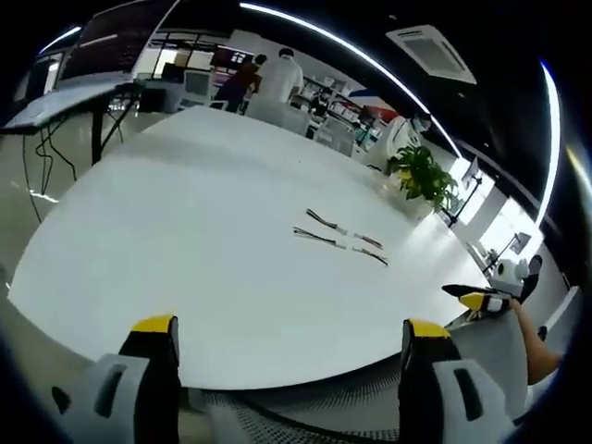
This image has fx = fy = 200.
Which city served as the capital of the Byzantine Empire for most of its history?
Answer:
Constantinople served as the capital of the Byzantine Empire for most of its history.
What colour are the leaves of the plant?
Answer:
The leaves of the plant are green.
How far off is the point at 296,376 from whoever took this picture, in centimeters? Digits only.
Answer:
14.0
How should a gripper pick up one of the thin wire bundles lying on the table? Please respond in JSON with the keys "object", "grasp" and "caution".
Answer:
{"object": "wire bundle", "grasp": "close gently on the connector near the middle", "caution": "avoid pulling on the individual wires"}
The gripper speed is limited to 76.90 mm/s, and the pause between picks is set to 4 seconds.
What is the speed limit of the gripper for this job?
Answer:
76.90 mm/s
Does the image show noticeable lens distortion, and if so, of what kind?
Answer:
Yes, the image shows strong wide-angle distortion, with straight edges appearing curved and the corners darkened.
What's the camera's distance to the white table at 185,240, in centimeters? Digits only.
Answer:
20.2
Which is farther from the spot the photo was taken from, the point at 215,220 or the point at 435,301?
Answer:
point at 435,301
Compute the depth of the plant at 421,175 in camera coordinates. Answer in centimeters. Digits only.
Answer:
70.6
